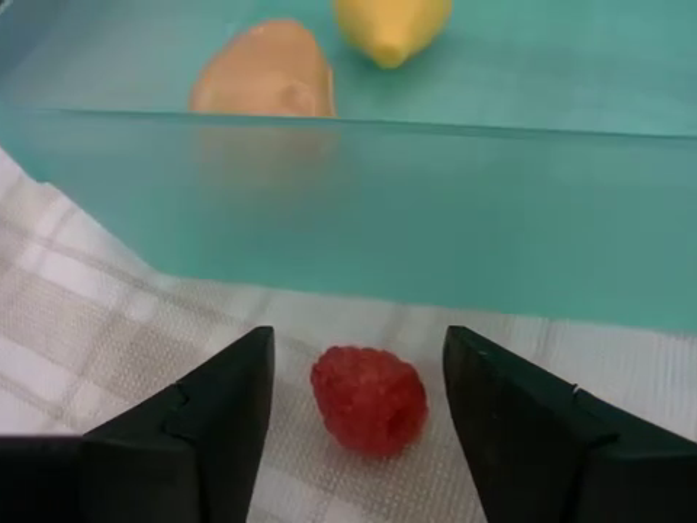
Tell me if the red raspberry at pixel column 368, row 387 would slide into a 5 cm opening without touching the sides. Answer yes or no.
yes
Between the red raspberry at pixel column 368, row 387 and the teal tupperware at pixel column 536, row 176, which is further from where the shot was taken?
Farther: the red raspberry
